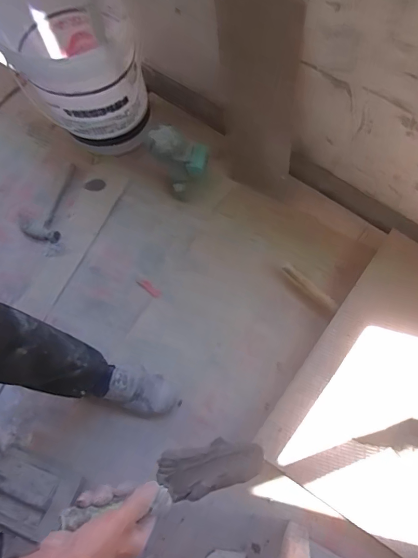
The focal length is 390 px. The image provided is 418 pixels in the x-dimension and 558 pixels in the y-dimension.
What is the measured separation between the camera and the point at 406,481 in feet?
2.200

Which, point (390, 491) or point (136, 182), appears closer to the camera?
point (390, 491)

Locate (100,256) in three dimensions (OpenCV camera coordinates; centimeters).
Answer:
(-25.7, -4.6, 105.3)

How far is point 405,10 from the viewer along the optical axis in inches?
20.30

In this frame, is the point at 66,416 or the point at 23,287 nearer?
the point at 66,416

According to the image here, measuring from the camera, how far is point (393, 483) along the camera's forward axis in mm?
676

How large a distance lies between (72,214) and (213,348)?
0.515 m

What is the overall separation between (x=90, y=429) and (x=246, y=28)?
0.883 metres

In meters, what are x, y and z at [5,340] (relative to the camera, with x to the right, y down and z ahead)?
(-0.289, 0.096, 0.631)

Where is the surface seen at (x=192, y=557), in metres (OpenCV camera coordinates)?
(-0.029, 0.575, 0.764)

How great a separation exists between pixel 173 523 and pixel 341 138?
0.878 metres

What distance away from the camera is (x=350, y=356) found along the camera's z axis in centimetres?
77.2

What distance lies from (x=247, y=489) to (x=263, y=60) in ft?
2.890

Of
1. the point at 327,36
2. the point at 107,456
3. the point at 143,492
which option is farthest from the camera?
the point at 107,456

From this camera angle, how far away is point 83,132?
105.1cm

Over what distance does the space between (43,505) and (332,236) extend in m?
0.875

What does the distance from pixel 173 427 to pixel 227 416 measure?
0.399ft

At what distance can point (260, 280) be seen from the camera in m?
0.933

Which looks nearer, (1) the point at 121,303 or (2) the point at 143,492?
(2) the point at 143,492

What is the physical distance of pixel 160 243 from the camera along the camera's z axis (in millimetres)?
1027

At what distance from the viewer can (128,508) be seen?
0.424 m

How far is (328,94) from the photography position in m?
0.734

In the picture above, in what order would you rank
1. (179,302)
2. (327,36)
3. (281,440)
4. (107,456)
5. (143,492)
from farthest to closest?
(179,302) → (107,456) → (281,440) → (327,36) → (143,492)
